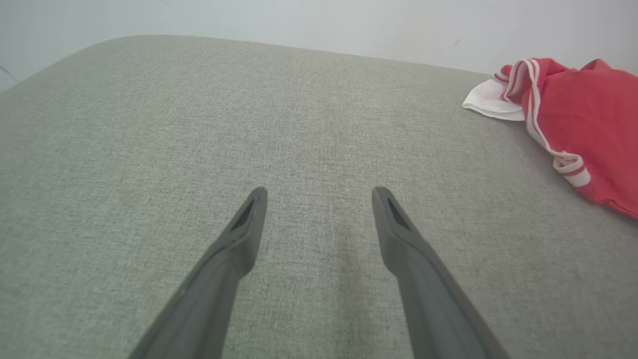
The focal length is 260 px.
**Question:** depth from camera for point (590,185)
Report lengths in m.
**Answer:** 0.178m.

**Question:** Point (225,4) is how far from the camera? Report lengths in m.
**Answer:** 0.502m.

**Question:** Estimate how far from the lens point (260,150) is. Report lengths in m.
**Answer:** 0.187m.

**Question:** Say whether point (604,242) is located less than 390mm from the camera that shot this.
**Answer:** Yes.

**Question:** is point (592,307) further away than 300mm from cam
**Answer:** No.

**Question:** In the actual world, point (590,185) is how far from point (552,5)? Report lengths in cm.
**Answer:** 51.0cm.

